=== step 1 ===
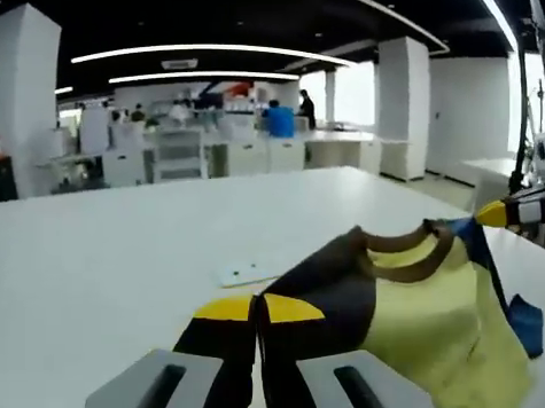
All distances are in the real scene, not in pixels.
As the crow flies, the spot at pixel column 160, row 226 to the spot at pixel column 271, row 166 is 6 ft.
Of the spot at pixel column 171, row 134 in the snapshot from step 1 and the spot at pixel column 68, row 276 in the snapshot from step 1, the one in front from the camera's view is the spot at pixel column 68, row 276 in the snapshot from step 1.
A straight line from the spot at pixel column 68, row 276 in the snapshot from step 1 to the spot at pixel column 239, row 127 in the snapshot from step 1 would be 7 ft long.
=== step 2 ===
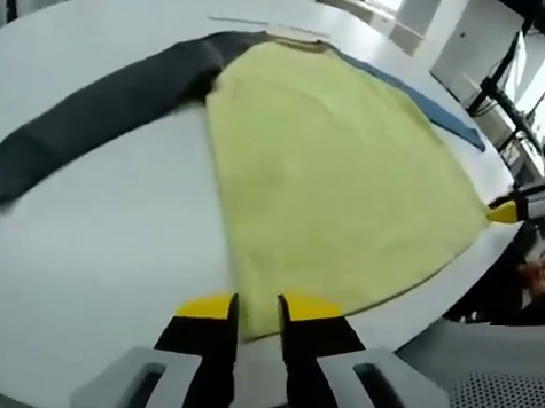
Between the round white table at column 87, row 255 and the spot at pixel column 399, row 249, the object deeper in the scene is the spot at pixel column 399, row 249.
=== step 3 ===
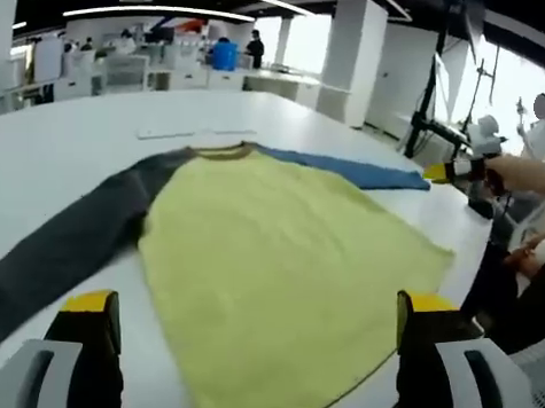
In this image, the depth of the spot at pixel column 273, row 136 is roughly 2 ft.
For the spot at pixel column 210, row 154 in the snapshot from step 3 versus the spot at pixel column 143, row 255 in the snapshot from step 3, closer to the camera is the spot at pixel column 143, row 255 in the snapshot from step 3.
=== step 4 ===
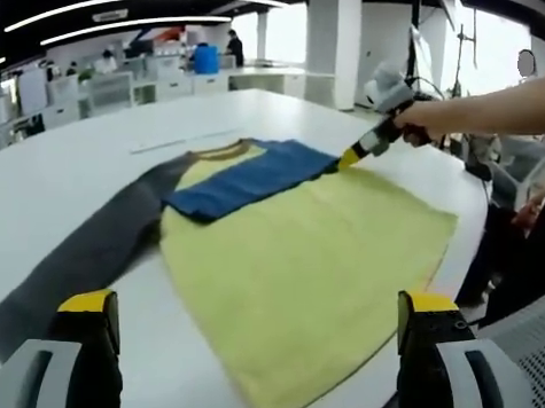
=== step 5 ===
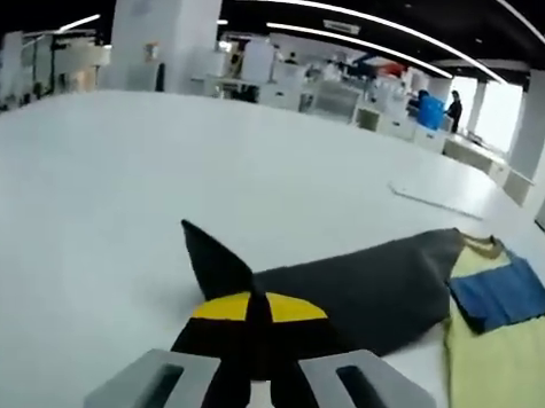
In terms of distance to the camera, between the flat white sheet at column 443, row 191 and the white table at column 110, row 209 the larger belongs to the flat white sheet.
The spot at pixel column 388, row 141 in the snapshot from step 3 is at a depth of 13 ft.
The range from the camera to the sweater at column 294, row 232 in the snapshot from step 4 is 1 ft.
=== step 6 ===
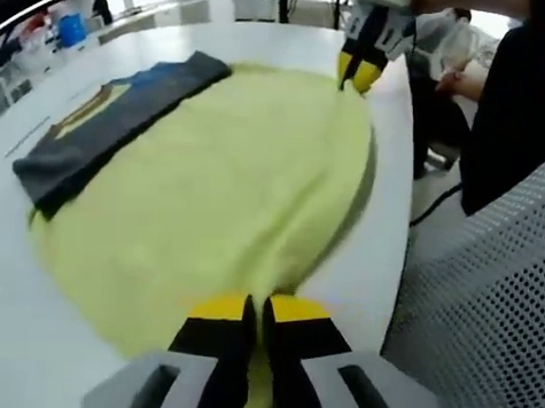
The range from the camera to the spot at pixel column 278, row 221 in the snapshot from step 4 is 1 ft.
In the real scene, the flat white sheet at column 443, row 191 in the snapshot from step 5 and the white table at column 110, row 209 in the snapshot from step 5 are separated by 2 ft, point to point.
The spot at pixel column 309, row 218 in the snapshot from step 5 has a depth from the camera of 1 ft.
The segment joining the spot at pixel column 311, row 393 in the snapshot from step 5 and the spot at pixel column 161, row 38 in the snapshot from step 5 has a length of 9 ft.
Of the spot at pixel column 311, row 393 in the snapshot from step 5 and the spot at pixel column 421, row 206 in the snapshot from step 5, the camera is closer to the spot at pixel column 311, row 393 in the snapshot from step 5.
